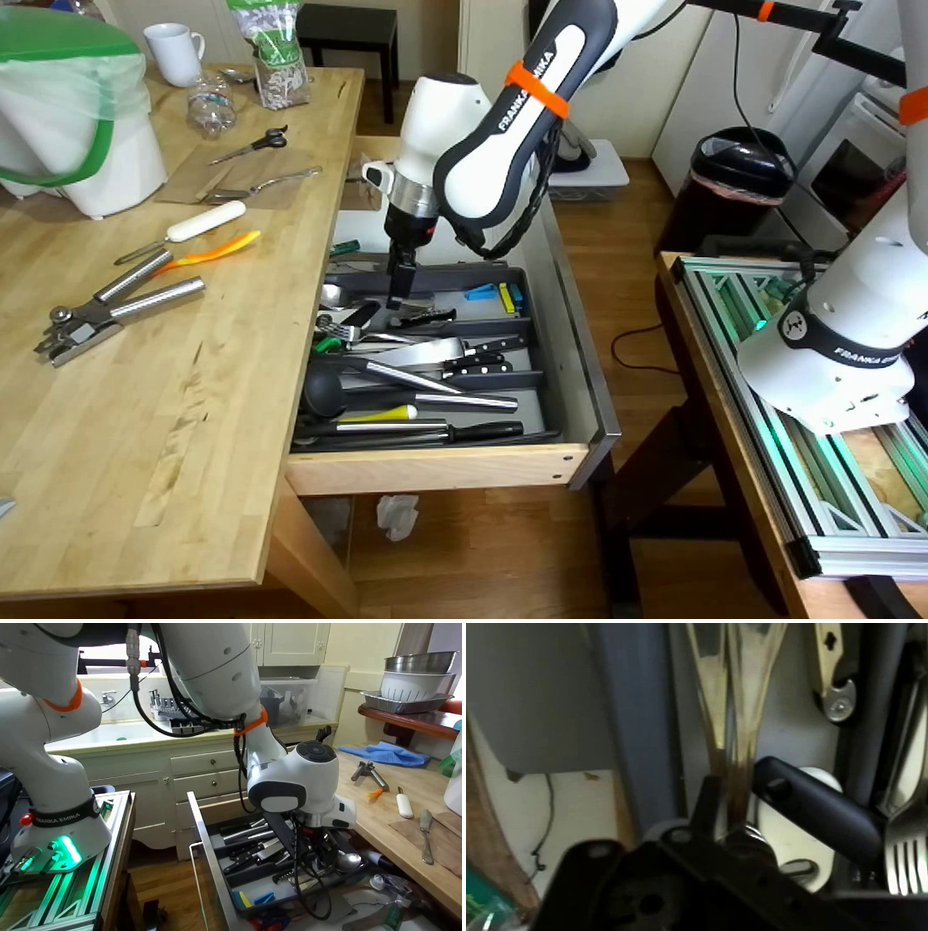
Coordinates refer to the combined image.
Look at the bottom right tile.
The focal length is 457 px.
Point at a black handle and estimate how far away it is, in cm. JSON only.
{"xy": [819, 804], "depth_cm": 22.7}
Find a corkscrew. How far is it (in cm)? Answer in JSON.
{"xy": [828, 643], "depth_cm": 19.3}
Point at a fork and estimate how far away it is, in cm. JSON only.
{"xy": [910, 841], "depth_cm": 24.0}
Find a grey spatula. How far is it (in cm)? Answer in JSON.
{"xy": [521, 674], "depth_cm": 18.6}
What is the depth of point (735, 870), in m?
0.094
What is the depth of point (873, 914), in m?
0.090
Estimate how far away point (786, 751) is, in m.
0.238
